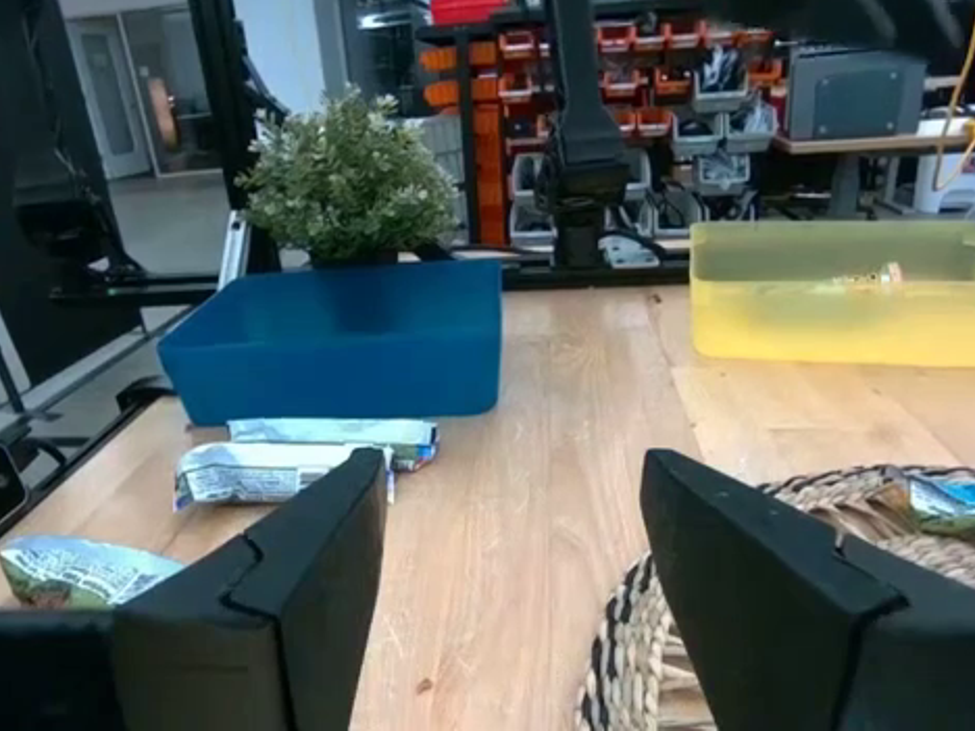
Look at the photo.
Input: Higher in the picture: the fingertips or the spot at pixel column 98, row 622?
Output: In the picture, the fingertips appear higher than the spot at pixel column 98, row 622.
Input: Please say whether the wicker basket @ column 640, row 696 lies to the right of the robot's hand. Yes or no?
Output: Yes
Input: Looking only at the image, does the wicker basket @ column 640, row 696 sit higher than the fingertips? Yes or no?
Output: No.
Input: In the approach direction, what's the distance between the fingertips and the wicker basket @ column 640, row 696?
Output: 93 mm ahead.
